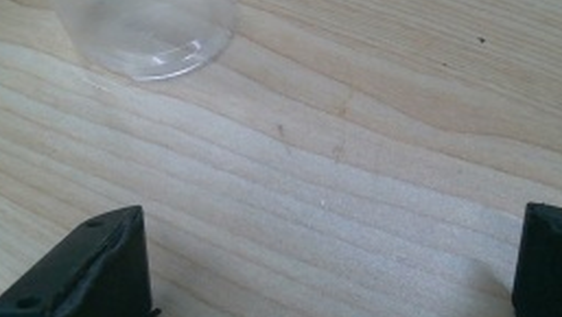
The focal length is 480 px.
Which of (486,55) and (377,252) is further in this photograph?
(486,55)

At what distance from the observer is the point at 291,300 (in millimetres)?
100

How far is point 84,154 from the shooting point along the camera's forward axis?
0.123m

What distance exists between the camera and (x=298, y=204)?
0.372 ft

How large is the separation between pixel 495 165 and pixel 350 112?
0.039m

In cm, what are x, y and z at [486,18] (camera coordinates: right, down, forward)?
(6.3, -4.3, 14.8)

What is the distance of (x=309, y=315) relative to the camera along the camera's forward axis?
99 millimetres

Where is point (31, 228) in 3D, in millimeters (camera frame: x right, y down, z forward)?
(-58, 16, 111)

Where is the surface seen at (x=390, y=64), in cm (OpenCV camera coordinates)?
(3.1, -2.7, 13.8)

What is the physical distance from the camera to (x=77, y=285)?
63 millimetres

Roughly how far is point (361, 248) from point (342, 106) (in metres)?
0.041

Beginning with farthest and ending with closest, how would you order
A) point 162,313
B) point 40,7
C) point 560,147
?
point 40,7 > point 560,147 > point 162,313

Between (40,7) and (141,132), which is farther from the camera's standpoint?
(40,7)

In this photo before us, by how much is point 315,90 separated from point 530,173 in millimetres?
59

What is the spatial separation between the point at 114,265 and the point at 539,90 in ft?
0.391

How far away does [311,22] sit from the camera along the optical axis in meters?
0.148

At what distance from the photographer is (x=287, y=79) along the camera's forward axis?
0.445ft

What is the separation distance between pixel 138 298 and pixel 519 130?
10.3cm

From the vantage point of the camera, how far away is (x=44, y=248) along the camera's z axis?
0.108m

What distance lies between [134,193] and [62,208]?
17 millimetres

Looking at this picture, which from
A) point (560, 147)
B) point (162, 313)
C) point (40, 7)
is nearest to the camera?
point (162, 313)

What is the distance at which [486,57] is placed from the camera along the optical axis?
13.9cm

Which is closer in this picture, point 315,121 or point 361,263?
point 361,263
